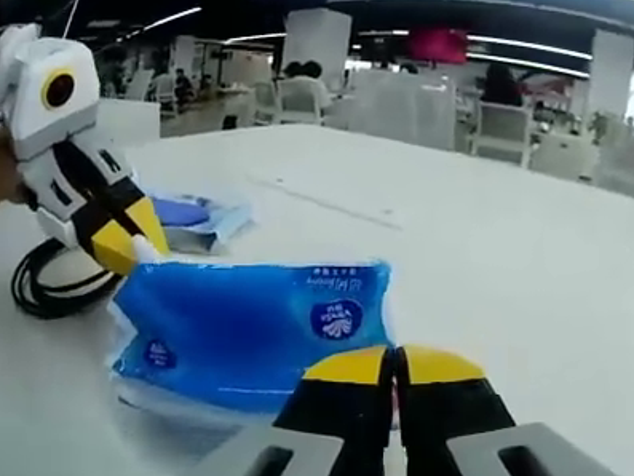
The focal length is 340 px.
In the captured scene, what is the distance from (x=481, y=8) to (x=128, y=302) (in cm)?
560.1

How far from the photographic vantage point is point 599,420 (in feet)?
0.449

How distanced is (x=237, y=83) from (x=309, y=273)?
209.47 inches

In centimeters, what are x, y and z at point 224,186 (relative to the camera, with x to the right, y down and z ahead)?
(-15.0, -7.8, 52.7)

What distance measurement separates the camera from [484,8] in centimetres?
378.6

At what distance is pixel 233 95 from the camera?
475.1 cm

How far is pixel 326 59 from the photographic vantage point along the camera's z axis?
183.57 inches

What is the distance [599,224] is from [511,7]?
17.126 feet

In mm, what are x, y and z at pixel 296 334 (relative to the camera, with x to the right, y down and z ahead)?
(-10, 42, 145)

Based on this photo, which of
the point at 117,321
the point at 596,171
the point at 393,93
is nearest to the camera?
the point at 117,321

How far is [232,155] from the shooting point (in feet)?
2.358

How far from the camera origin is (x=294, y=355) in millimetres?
141

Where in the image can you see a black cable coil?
[53, 278]

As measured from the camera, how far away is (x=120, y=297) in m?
0.147

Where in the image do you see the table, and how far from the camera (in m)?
(614,318), 0.224 m

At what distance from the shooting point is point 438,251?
1.182 feet

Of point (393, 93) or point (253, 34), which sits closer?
point (393, 93)

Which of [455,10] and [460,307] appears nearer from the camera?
[460,307]
